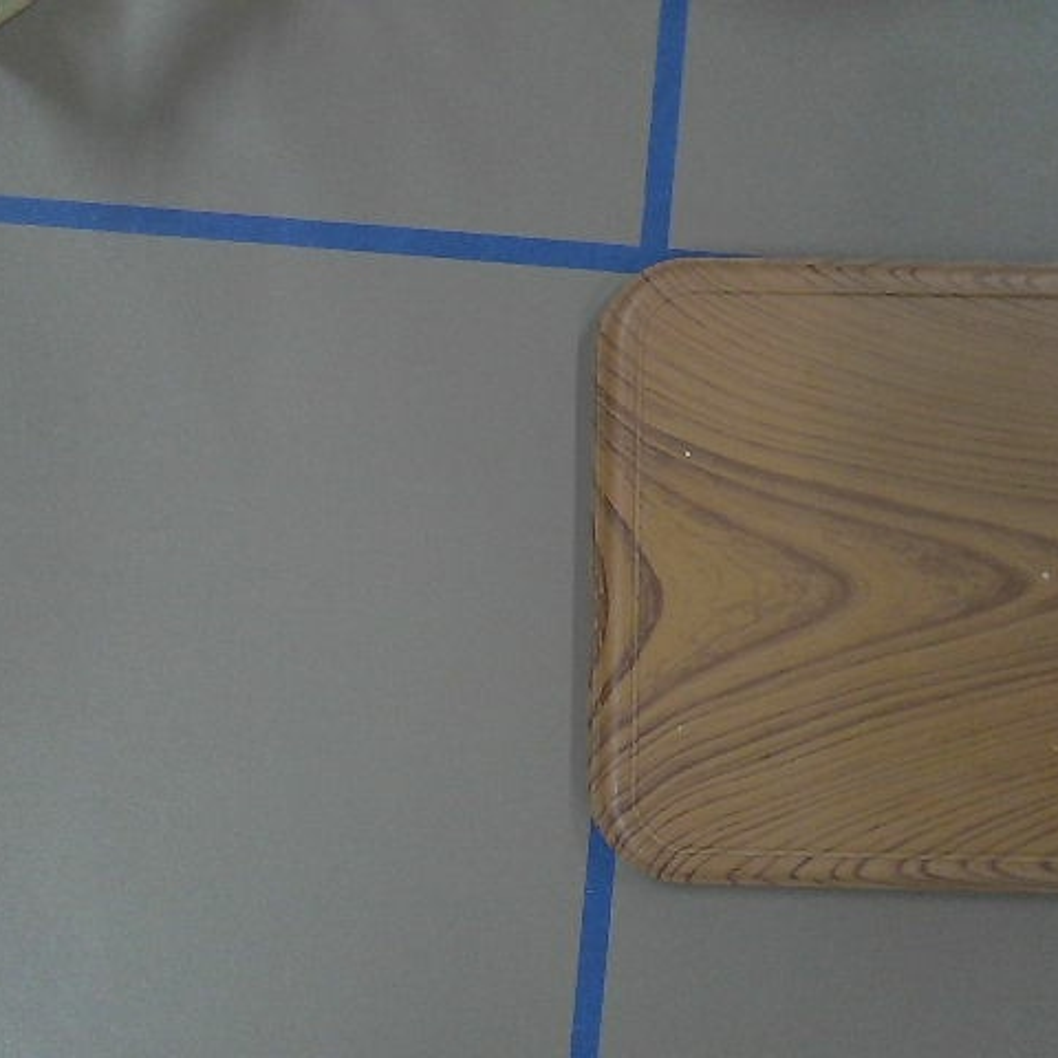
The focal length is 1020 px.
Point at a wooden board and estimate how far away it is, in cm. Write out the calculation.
Position in the image: (873, 527)
Endpoints: (869, 885), (879, 265)
Size in pixels = sqrt((879 - 869)^2 + (885 - 265)^2) = 620 px
Physical size ≈ 21.2 cm
Depth = focal length * physical size / size in pixels = 1020 * 21.2 / 620 = 34.9 cm
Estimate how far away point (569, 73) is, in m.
0.37
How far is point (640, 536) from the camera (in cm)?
35.2
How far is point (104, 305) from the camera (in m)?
0.37
